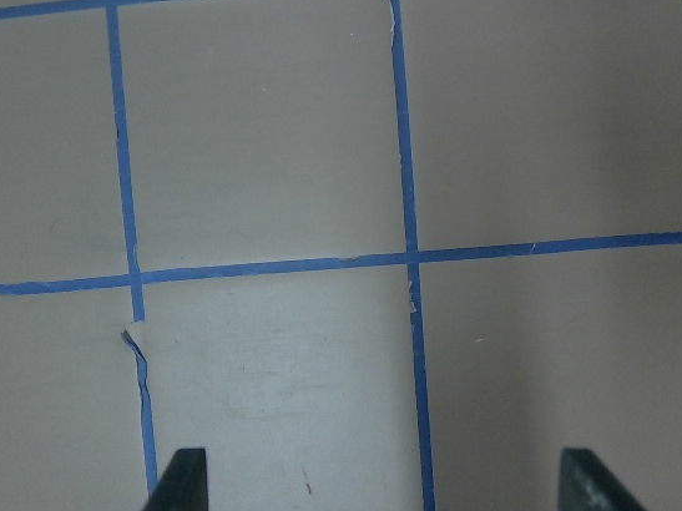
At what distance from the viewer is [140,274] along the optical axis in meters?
0.500

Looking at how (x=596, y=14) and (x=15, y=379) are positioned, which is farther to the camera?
(x=15, y=379)

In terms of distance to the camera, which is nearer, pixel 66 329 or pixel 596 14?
pixel 596 14

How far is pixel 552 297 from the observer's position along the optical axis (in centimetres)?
48.5

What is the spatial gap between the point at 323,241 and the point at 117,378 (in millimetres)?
218

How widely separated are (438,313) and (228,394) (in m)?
0.194

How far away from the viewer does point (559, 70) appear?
47.4cm

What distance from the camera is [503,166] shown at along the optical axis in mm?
481

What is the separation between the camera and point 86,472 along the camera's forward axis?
20.16 inches

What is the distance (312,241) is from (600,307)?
9.74 inches

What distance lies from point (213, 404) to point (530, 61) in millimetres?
395

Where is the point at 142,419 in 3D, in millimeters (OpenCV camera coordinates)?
(-175, 144, 507)

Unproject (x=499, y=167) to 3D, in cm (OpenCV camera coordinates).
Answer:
(13.2, -7.3, 48.1)

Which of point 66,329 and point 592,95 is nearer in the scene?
point 592,95

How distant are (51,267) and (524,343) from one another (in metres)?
0.413

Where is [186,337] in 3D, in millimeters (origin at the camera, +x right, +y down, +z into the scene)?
(-135, 71, 501)

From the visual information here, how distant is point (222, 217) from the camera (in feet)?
1.620

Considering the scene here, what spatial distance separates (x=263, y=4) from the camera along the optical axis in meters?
0.482

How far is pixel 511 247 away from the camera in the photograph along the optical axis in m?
0.484

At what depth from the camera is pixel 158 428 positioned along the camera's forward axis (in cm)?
50.7

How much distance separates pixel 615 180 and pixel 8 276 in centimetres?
52.7
